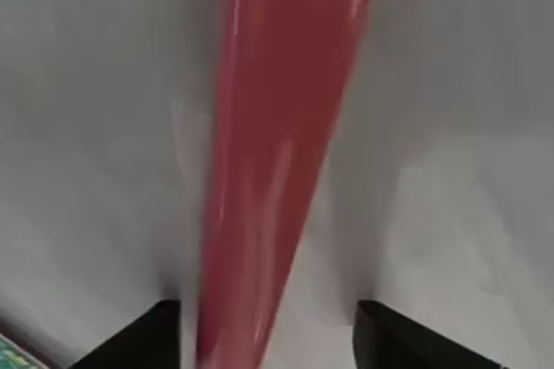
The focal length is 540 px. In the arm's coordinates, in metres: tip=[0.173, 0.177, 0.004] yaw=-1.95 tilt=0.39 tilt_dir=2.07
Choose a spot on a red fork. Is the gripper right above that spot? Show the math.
Red fork: pixel (270, 146)
Where the gripper would land: (265, 324)
Gap right in the image ≈ -0.001 m
Gap up in the image ≈ 0.040 m
Image right, in the arm's axes = (cos(yaw), sin(yaw)) = (cos(-1.95), sin(-1.95)) = (-0.370, -0.929)
Image up, in the arm's axes = (-sin(yaw), cos(yaw)) = (0.929, -0.370)
Move = gap right * image right + gap up * image up = -0.001 * (-0.370, -0.929) + 0.040 * (0.929, -0.370) = (0.038, -0.014) m
Target = tip + move = (0.173, 0.177) + (0.038, -0.014) = (0.211, 0.163) m
Distance to move = sqrt(0.038^2 + (-0.014)^2) = 0.040 m
Lined up (within 0.02 m)? 0.040 >= 0.02, so no
